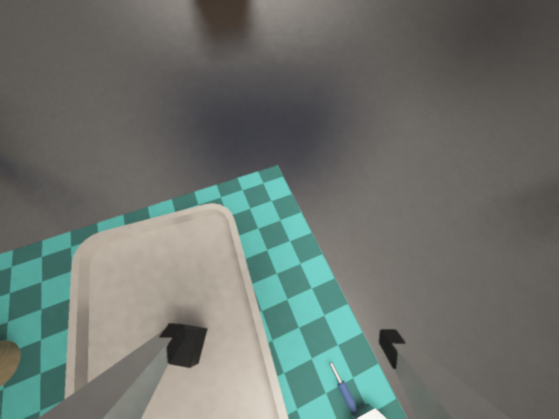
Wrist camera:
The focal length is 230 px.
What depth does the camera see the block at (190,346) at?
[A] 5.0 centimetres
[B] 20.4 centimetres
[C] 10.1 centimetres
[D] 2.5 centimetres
B
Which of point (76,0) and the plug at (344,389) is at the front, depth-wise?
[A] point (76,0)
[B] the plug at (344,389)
B
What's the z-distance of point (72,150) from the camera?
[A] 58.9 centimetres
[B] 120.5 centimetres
B
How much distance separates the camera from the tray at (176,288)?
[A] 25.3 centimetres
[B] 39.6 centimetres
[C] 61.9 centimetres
A
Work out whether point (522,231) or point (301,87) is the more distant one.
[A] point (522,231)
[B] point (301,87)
B
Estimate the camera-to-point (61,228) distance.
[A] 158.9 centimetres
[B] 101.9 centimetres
B
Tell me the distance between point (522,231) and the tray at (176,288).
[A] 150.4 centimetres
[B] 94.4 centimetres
A
